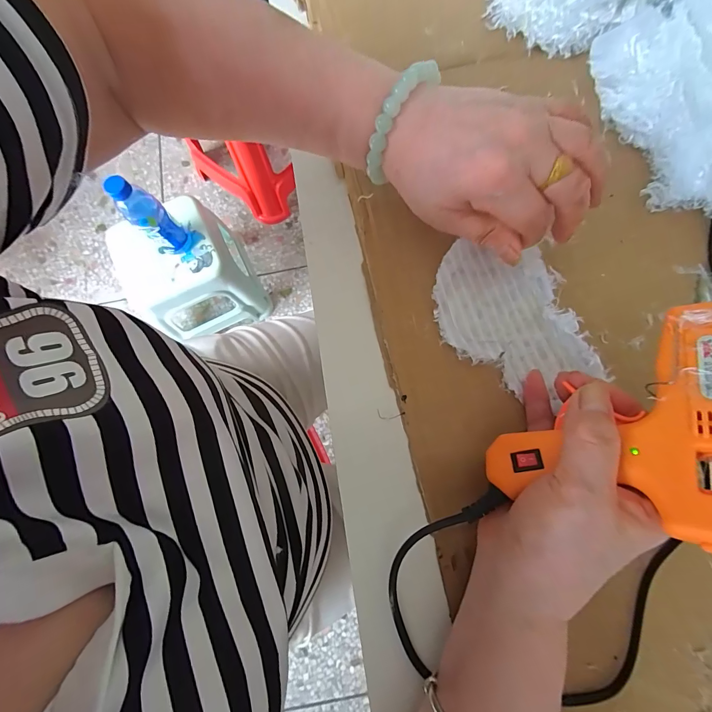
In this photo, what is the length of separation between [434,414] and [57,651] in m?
0.209

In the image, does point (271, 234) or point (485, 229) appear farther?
point (271, 234)

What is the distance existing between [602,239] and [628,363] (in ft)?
0.307

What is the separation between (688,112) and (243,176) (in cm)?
103.9

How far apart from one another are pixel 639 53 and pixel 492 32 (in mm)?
117

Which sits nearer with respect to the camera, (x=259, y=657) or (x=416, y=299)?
(x=259, y=657)

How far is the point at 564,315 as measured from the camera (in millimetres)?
238

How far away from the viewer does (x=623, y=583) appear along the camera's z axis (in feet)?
0.706

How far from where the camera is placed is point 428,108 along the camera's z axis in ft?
0.669

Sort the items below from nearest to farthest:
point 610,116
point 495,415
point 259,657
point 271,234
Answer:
point 259,657 → point 495,415 → point 610,116 → point 271,234

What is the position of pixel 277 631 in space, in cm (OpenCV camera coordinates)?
(-4.0, 14.3, 18.4)

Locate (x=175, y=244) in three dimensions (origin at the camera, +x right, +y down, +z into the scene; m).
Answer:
(-0.423, -0.261, 0.832)

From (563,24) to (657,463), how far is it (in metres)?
0.335

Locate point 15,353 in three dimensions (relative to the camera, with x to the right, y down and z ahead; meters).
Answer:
(-0.138, -0.001, 0.143)

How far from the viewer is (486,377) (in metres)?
0.241

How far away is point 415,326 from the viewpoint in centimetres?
25.2

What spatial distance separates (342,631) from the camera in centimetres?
90.2

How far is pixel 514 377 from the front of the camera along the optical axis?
0.242m

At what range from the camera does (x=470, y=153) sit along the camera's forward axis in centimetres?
19.0

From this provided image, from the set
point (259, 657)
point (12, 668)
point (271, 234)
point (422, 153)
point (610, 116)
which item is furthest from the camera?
point (271, 234)

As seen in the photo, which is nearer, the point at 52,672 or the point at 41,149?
the point at 52,672

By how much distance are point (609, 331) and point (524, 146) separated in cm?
14.1

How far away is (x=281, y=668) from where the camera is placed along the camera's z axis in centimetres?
17.9
